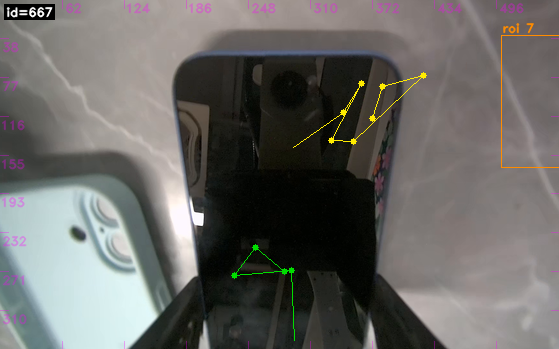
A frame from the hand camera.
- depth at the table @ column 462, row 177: 3.2 inches
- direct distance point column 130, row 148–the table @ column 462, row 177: 5.1 inches
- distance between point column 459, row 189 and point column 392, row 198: 1.0 inches
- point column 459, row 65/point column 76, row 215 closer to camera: Point column 459, row 65
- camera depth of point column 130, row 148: 3.4 inches
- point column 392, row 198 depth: 3.4 inches
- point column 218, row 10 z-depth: 2.7 inches
